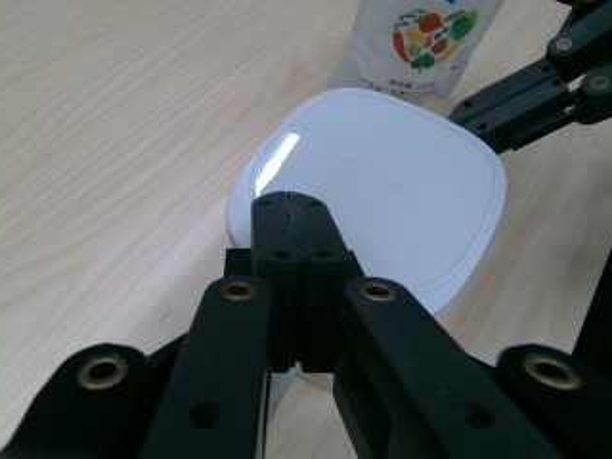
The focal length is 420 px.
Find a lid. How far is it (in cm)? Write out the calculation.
Location: (406, 176)
Edges: (257, 152), (492, 232)
Span in pixels = √((492 − 257)² + (232 − 152)²) = 248 px
Real span ≈ 6.8 cm
Distance from the camera = focal length × real span / span in pixels = 420 × 6.8 / 248 = 11.5 cm
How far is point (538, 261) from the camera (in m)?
0.252
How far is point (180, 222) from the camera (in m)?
0.258
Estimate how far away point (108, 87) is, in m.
0.328
